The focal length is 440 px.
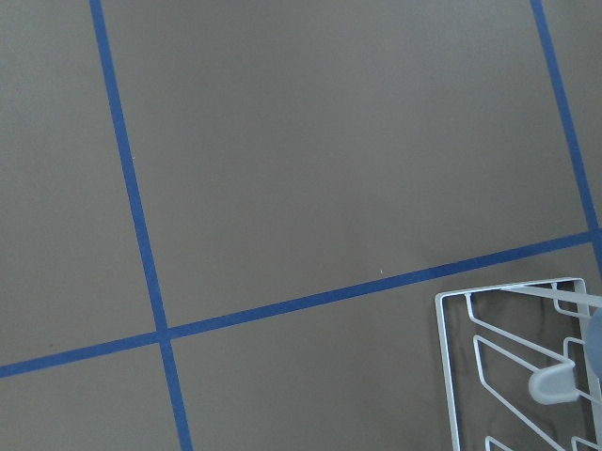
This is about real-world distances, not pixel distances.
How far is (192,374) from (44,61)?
1.040 feet

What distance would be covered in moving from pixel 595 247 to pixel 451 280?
0.456 ft

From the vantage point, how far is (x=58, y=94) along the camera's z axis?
39.9 cm

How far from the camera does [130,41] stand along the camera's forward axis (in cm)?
40.2

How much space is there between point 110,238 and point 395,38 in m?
0.320

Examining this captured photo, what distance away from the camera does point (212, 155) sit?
0.400 metres

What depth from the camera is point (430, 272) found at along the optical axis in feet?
1.305

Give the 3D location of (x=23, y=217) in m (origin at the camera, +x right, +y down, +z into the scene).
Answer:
(-0.251, -0.009, 0.394)

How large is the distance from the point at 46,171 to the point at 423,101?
0.351m

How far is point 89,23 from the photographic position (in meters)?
0.403

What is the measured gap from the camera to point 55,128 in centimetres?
39.8

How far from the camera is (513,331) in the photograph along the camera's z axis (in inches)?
15.58

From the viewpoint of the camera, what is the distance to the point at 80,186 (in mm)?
396

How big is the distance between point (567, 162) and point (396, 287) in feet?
0.651

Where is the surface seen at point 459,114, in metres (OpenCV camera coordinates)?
(0.147, -0.105, 0.406)

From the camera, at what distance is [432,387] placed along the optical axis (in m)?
0.393

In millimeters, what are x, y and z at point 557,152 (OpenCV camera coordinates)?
(238, -70, 405)

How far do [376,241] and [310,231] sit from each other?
6.1 cm
